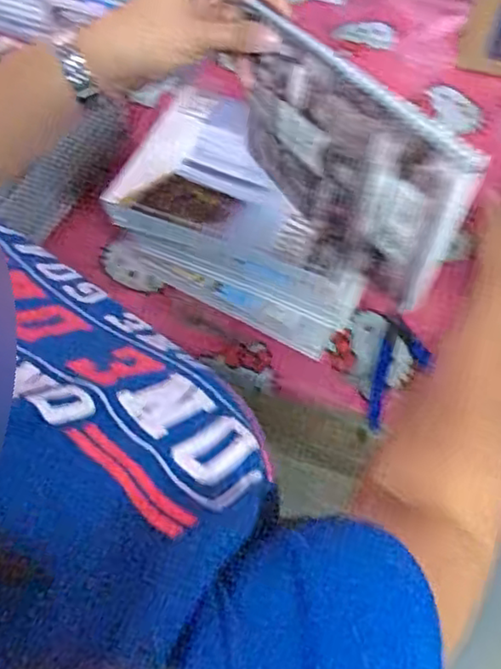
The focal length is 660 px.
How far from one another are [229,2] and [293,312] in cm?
25.1

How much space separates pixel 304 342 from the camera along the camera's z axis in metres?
0.59

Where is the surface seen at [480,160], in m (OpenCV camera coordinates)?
(0.128, -0.097, 0.358)

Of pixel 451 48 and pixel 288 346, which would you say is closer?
pixel 288 346

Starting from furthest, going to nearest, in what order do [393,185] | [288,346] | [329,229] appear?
[288,346] → [329,229] → [393,185]

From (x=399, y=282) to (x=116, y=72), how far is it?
0.775 feet

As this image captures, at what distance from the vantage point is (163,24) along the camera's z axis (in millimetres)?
403

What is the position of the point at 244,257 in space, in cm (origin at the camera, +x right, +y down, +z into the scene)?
(-0.5, -6.3, 52.7)

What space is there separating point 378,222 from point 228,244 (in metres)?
0.13

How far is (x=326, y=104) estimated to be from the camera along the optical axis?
42.3cm

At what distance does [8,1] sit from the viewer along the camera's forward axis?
0.79m

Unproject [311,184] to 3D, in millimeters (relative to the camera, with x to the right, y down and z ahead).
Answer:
(46, -113, 484)

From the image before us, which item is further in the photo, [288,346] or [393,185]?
[288,346]

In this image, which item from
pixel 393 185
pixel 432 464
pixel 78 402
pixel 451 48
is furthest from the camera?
pixel 451 48

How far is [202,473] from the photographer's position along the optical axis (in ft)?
0.89

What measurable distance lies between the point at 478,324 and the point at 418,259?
74 mm

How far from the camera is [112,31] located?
1.319ft

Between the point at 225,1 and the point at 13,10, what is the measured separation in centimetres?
50.4

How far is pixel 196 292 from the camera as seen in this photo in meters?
0.62

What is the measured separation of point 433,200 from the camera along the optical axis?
0.39m

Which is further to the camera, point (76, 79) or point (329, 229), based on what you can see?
point (329, 229)

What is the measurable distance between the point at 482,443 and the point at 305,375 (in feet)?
0.84

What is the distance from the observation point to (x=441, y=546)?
325mm
